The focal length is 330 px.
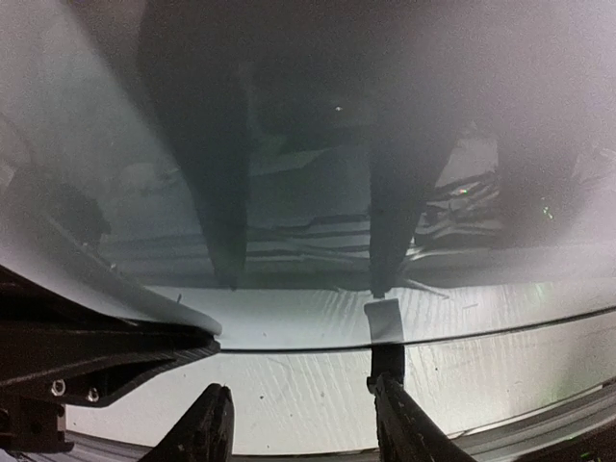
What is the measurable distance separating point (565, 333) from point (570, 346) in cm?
1.0

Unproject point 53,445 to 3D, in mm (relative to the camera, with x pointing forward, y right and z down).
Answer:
(92, -105, 91)

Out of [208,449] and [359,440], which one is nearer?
[208,449]

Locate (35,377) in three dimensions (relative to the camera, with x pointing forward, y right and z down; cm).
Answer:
(7.0, -8.0, 4.4)

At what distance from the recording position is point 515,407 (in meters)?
0.14

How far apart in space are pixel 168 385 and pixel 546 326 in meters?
0.22

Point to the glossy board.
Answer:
[289,308]

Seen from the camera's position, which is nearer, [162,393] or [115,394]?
[115,394]

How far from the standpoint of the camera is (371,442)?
16.4 cm

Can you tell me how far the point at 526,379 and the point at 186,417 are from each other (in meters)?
0.17

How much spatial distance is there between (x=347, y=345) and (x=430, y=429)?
9.3 centimetres

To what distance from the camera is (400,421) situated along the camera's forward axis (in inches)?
2.66

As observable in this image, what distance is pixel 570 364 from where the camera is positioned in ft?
0.42

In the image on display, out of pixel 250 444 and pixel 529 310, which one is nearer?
pixel 529 310

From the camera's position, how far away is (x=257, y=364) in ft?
0.55

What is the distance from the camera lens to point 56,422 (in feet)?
0.33

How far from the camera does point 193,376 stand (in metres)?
0.18

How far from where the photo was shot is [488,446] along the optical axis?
0.15 meters
